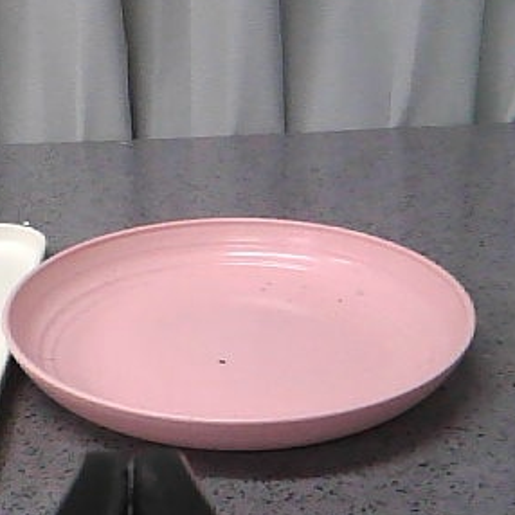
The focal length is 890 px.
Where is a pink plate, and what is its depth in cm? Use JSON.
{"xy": [242, 323], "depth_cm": 41.0}
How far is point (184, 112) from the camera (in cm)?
76.2
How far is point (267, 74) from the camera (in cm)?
73.4
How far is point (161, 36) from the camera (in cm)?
74.2
